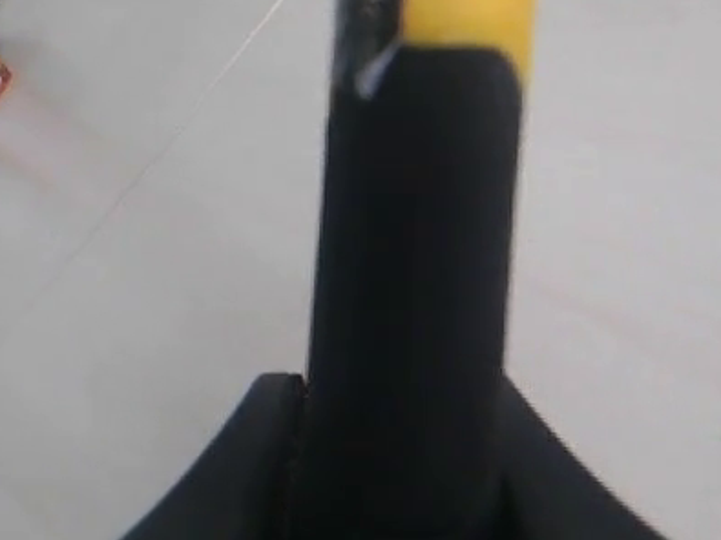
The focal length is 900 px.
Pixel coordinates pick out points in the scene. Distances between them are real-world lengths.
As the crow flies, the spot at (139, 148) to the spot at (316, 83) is 17.6 centimetres.
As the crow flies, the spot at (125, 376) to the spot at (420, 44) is 45.3 centimetres.
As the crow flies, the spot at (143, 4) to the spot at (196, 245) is 39.9 centimetres.
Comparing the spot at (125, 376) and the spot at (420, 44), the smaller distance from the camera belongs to the spot at (420, 44).
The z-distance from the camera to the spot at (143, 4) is 82.8 centimetres.
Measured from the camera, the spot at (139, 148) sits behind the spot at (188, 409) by 20.9 centimetres.
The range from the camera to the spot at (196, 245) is 52.3 centimetres.
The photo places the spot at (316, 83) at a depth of 54.0 centimetres.
